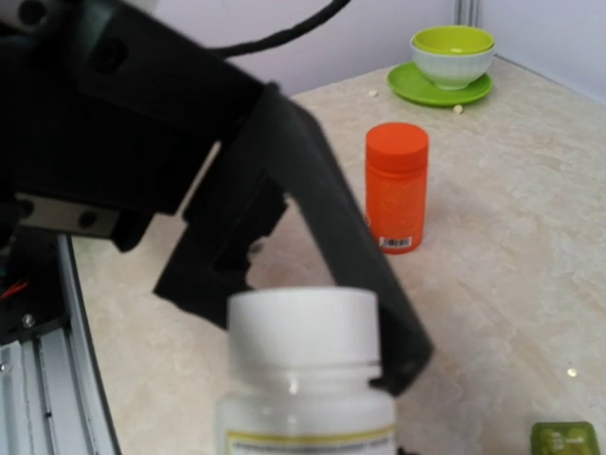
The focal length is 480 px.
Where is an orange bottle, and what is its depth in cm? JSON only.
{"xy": [396, 146], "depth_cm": 36.8}
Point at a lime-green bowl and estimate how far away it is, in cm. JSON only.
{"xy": [447, 40], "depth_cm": 67.7}
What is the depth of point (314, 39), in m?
0.727
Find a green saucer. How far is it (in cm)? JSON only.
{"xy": [409, 84], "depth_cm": 68.1}
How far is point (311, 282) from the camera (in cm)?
41.2
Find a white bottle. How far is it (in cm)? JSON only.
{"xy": [306, 357], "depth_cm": 7.5}
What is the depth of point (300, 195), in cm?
11.2
